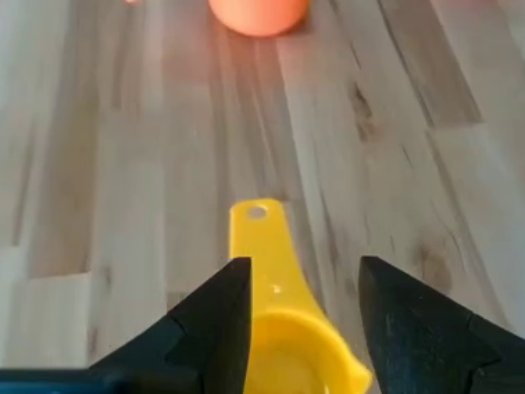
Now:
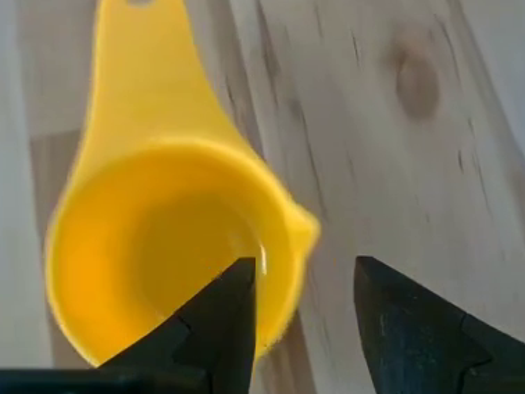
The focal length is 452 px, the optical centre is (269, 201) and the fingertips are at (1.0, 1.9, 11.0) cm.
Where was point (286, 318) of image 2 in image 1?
out of view
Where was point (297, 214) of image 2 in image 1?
[359, 367]
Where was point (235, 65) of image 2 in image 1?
[309, 254]
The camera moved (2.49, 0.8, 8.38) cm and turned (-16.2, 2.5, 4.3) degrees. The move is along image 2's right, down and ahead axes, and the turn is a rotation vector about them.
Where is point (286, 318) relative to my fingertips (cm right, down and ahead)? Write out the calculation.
Match in image 1: out of view, so can't triangulate
Depth by eye ≈ 12.1 cm
Right of the camera = (x − centre x) × depth / focal length = (286 − 269) × 12.1 / 452 = 0.5 cm
Down from the camera = (y − centre y) × depth / focal length = (318 − 201) × 12.1 / 452 = 3.1 cm
Offset = (right, down, depth) − fingertips = (0.5, 3.1, 12.1) − (1.0, 1.9, 11.0) = (-0.5, 1.2, 1.1) cm
Is that point where the fingertips would close? maybe
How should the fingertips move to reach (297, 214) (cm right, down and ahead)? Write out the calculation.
Match in image 1: (359, 367)
Lens distortion: small
With the camera's turn undone = (359, 367) rotated by (16.2, -2.5, -4.3) degrees = (341, 226)
Shift in x = 341 − 297 = 44 px
Pixels from centre = 341 − 269 = 72 px
Depth = (focal length × move right − pixels from centre × move ahead) / shift = (452 × 2.49 − 72 × 8.38) / 44 = (1125.48 − 603.36) / 44 = 522.12 / 44 = 11.9 cm
Right of the camera = (x − centre x) × depth / focal length = (297 − 269) × 11.9 / 452 = 0.7 cm
Down from the camera = (y − centre y) × depth / focal length = (214 − 201) × 11.9 / 452 = 0.3 cm
Offset = (right, down, depth) − fingertips = (0.7, 0.3, 11.9) − (1.0, 1.9, 11.0) = (-0.3, -1.6, 0.9) cm
Is that point where the fingertips would close? no
